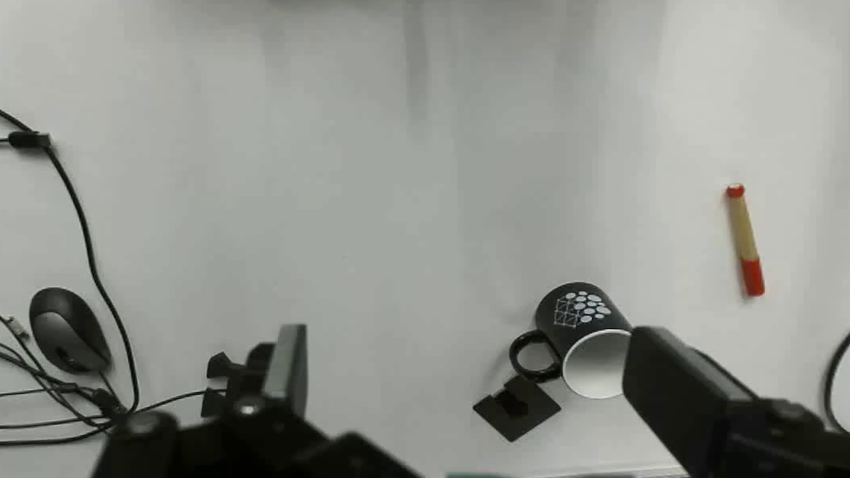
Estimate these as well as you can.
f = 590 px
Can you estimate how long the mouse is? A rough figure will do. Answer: Roughly 11 cm
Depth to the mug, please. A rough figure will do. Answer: Roughly 58 cm
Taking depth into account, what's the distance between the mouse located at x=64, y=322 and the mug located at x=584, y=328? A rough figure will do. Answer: Roughly 56 cm
